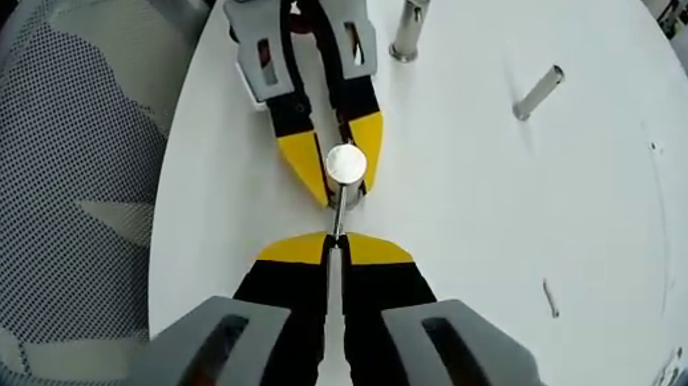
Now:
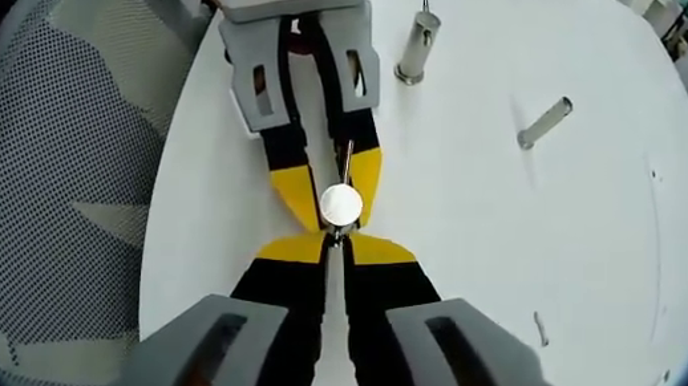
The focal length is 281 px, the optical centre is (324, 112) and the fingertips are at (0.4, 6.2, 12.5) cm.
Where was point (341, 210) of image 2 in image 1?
[346, 167]
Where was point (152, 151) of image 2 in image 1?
[155, 147]
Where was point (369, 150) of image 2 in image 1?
[370, 115]
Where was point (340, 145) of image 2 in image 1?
[342, 114]
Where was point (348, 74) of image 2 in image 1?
[347, 45]
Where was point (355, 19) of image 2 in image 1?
out of view
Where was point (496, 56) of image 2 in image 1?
[487, 33]
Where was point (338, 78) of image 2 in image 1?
[337, 49]
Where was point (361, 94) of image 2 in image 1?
[360, 63]
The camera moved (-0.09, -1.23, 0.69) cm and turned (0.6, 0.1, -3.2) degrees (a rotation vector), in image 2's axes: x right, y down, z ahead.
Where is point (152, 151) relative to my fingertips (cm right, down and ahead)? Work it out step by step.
In image 1: (155, 147)
Lens distortion: too large to triangulate
Estimated depth ≈ 22.6 cm
Right of the camera ≈ -16.2 cm
Down from the camera ≈ 3.7 cm
From the fingertips = (right, down, depth) − fingertips = (-16.2, 3.7, 22.6) − (0.4, 6.2, 12.5) = (-16.6, -2.5, 10.1) cm
Between the fingers? no
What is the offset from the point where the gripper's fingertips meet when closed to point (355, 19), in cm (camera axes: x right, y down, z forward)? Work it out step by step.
In image 1: out of view, so can't triangulate
Estimated depth ≈ 14.8 cm
Right of the camera ≈ 1.7 cm
Down from the camera ≈ -5.1 cm
From the fingertips = (right, down, depth) − fingertips = (1.7, -5.1, 14.8) − (0.4, 6.2, 12.5) = (1.3, -11.3, 2.3) cm
Between the fingers? no
